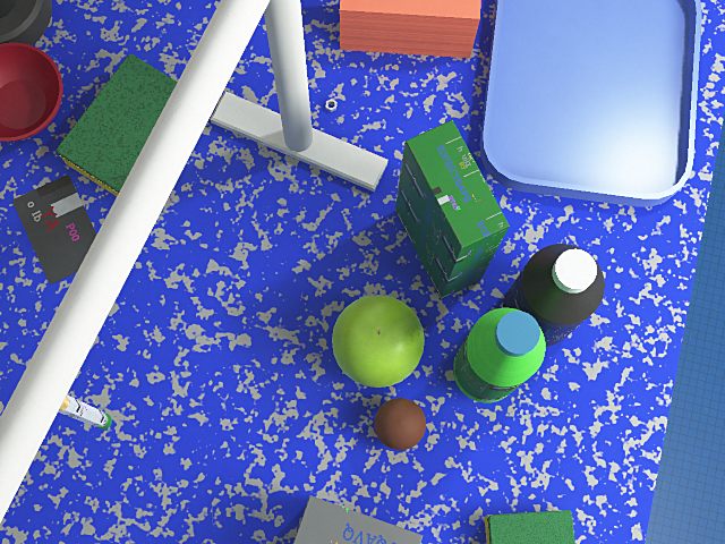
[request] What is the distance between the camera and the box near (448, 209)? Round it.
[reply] about 29 in
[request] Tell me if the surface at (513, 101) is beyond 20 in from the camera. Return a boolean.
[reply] true
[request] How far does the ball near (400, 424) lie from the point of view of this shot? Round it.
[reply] about 32 in
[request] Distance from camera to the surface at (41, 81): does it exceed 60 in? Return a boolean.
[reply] false
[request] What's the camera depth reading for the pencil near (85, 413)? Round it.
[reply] about 24 in
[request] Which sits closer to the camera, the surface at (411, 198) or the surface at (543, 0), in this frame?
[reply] the surface at (411, 198)
